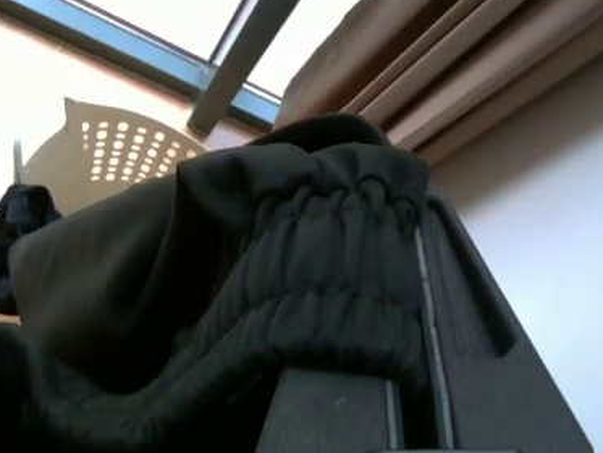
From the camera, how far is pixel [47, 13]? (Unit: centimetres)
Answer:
About 127.2 centimetres
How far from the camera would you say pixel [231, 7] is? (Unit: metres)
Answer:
About 1.435 metres
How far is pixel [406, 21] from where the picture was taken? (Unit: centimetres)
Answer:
About 94.9 centimetres
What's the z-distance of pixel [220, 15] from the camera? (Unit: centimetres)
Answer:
About 145.1 centimetres
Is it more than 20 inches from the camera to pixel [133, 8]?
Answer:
Yes
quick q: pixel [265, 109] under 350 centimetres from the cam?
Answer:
Yes
